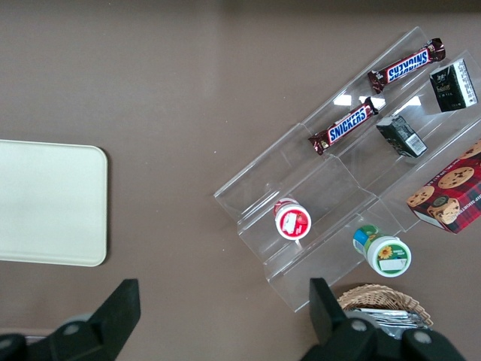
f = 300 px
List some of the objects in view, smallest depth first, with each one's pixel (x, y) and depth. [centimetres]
green white plastic jar: [388, 256], 37.8 cm
red white plastic jar: [292, 220], 41.3 cm
chocolate candy bar: [396, 130], 48.2 cm
chocolate candy bar: [323, 140], 52.4 cm
round wicker basket: [378, 296], 59.3 cm

